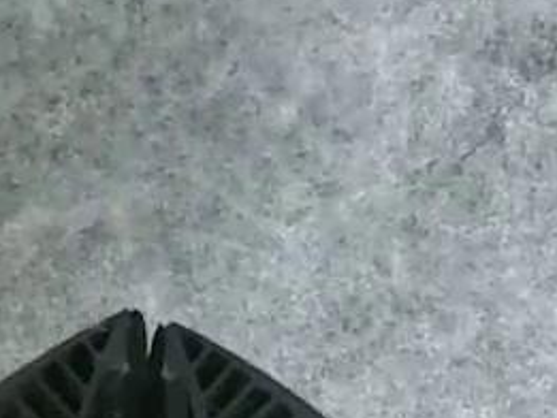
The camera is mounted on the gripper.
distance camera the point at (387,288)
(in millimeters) Depth: 189 millimeters.
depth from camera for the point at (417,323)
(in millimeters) That's 191 millimeters.
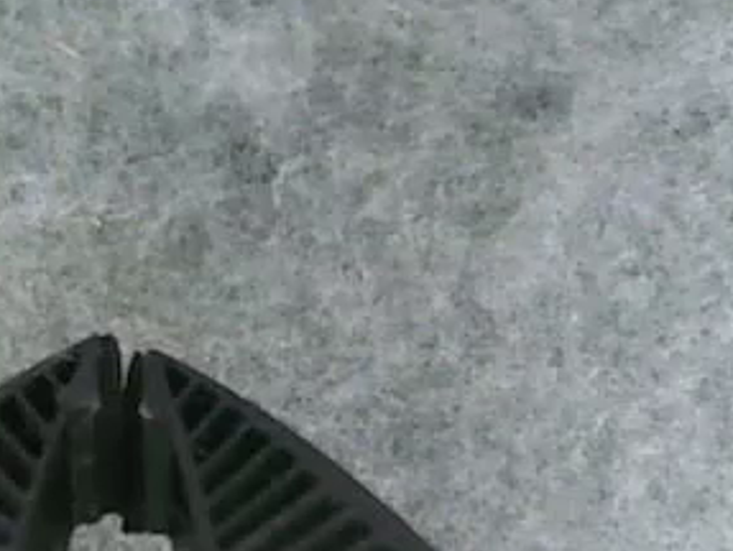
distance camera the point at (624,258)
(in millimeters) Depth: 160 millimeters.
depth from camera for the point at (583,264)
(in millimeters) That's 159 millimeters.
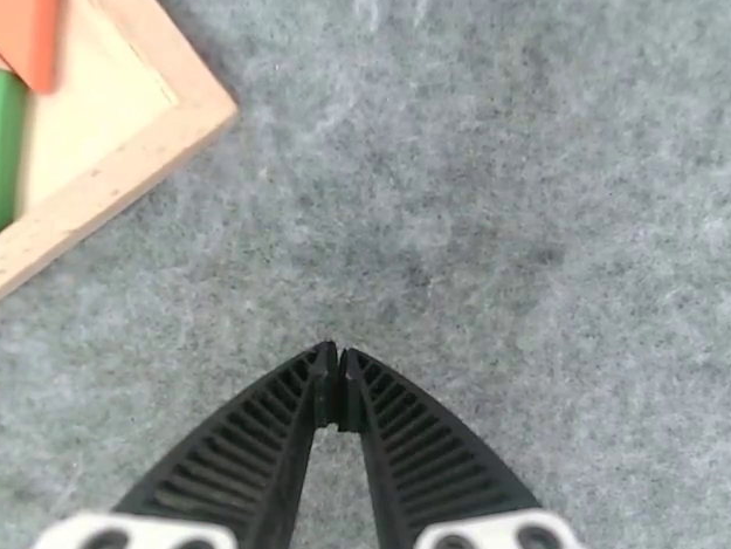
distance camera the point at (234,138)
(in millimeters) Depth: 140 millimeters.
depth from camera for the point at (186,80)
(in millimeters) That's 132 millimeters.
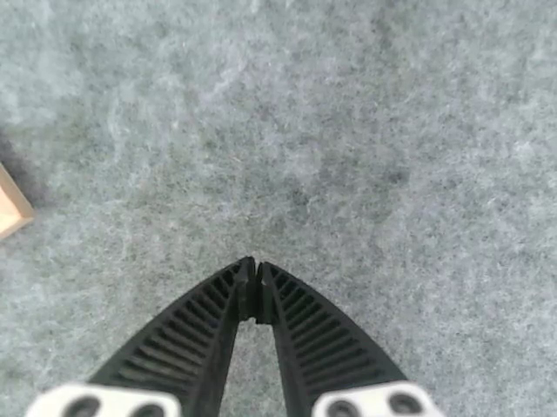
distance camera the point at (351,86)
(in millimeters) Depth: 146 millimeters.
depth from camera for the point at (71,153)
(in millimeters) That's 136 millimeters.
